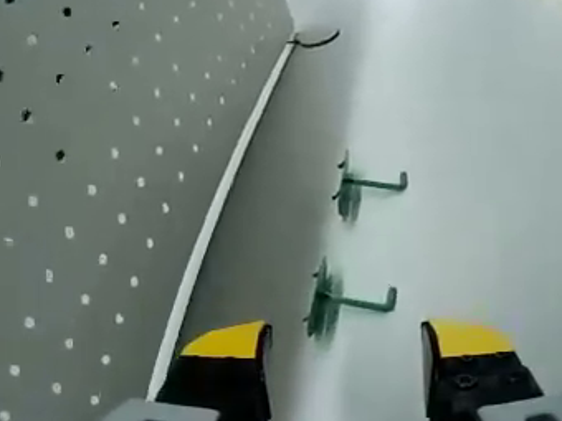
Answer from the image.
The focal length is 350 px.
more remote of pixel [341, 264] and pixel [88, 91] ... Pixel [341, 264].
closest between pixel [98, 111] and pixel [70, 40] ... Pixel [70, 40].
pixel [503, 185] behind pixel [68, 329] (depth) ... 39 mm.
